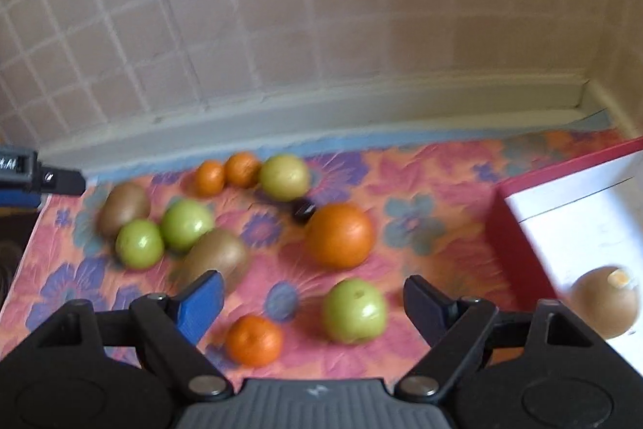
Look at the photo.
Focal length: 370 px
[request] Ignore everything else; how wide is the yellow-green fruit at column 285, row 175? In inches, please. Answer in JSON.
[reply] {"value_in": 1.9}
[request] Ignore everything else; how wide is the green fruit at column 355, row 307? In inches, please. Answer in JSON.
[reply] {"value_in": 1.7}
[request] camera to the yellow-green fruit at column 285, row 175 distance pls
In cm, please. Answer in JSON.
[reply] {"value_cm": 33.2}
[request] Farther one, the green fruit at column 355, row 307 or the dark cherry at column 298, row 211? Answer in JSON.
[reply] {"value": "dark cherry"}
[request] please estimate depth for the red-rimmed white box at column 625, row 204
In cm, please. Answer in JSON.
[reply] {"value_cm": 27.2}
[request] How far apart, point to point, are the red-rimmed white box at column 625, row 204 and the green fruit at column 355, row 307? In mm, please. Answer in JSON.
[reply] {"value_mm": 301}
